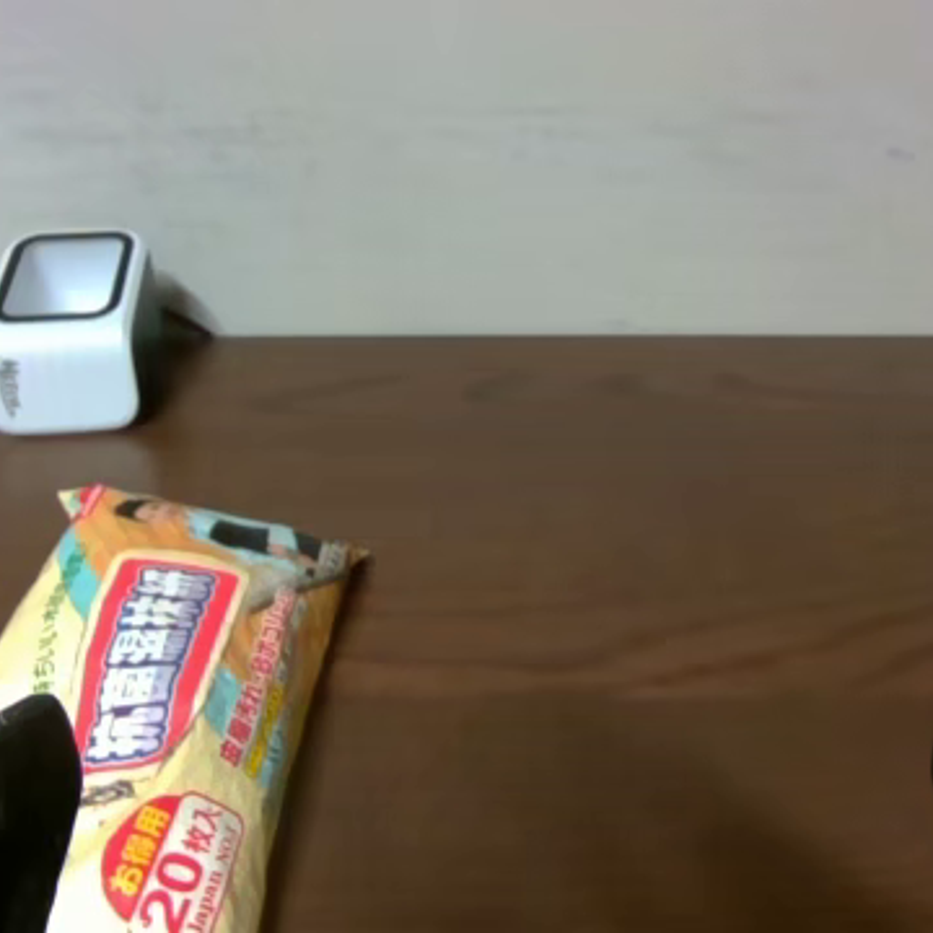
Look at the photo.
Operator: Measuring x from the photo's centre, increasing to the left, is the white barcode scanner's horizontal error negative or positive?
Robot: Positive
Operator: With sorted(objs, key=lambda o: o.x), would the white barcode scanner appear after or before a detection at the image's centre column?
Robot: Before
